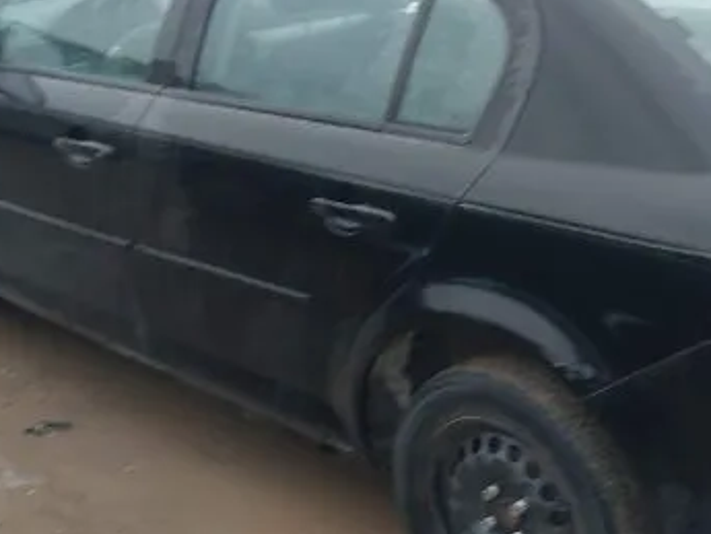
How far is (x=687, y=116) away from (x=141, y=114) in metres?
1.60

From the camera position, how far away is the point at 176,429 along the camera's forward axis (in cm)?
435

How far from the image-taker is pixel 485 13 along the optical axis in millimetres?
3158

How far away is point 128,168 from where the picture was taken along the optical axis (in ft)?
12.7

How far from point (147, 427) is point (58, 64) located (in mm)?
1089

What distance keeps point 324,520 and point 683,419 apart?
1368mm

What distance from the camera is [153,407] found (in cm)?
450

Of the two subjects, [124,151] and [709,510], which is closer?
[709,510]

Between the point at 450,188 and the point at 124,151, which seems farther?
the point at 124,151

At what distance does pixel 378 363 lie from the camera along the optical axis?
334cm

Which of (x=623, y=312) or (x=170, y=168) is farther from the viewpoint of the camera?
(x=170, y=168)

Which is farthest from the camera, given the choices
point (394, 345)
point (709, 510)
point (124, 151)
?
point (124, 151)

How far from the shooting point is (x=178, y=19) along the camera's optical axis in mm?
3823

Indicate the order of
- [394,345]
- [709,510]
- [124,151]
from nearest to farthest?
[709,510]
[394,345]
[124,151]

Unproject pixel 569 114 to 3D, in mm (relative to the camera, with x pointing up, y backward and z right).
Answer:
(313, -2927, 439)

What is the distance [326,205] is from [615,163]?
29.9 inches

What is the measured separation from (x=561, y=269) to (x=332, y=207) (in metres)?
0.66

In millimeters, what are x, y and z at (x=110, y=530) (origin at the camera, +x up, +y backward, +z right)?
(-679, -3838, -626)

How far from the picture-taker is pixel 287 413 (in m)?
3.67

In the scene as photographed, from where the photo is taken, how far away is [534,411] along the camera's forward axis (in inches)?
115

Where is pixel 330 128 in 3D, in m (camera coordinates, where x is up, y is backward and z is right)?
(0.32, -3.38, -0.06)

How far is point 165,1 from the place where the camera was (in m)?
3.90

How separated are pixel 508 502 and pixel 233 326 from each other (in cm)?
92
